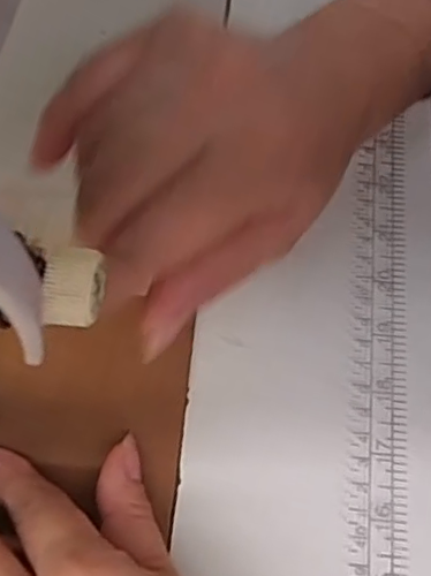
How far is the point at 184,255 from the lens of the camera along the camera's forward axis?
0.206m

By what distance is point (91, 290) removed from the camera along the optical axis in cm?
17.0

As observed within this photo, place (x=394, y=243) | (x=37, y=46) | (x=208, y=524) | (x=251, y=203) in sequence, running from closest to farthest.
1. (x=251, y=203)
2. (x=208, y=524)
3. (x=394, y=243)
4. (x=37, y=46)

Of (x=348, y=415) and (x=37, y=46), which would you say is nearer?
(x=348, y=415)

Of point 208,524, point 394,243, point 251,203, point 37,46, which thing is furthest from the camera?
point 37,46

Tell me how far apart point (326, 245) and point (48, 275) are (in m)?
0.174

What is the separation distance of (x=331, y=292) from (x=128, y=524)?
5.12 inches

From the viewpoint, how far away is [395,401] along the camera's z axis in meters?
0.288

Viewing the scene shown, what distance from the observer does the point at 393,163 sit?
327 mm

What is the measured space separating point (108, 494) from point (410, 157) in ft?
0.684

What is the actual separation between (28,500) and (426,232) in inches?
8.16

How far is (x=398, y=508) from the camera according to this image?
0.274 m

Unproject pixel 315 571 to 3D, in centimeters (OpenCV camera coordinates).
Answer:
(3.9, 11.0, 26.7)

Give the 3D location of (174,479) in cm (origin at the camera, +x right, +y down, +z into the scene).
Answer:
(-1.6, 7.7, 27.9)

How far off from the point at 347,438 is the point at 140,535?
3.62 inches

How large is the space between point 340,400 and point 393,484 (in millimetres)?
39

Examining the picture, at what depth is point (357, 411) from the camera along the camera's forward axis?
28.7 centimetres

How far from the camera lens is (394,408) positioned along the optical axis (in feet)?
0.942

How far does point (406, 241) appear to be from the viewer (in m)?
0.315

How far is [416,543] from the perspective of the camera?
0.268m

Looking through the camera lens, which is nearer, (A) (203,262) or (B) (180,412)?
(A) (203,262)

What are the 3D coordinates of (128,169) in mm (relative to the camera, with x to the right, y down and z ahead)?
(-26, -35, 201)
